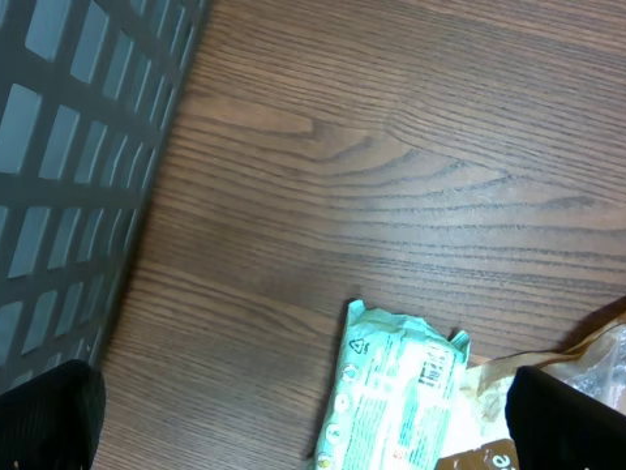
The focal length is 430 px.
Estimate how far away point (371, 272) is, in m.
0.280
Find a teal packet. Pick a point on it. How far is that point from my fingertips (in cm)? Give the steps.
Where the fingertips would meet: at (294, 386), depth ≈ 9.5 cm
Teal packet: at (399, 371), depth ≈ 25.7 cm
Forward = object depth - fingertip depth = 25.7 - 9.5 = 16.2 cm
Right of the fingertips ≈ 6.2 cm
Down from the fingertips ≈ 4.9 cm
Distance = √(forward² + right² + down²) = √(16.2² + 6.2² + 4.9²) = 18.0 cm
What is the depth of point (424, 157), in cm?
27.6
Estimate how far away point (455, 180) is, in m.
0.275
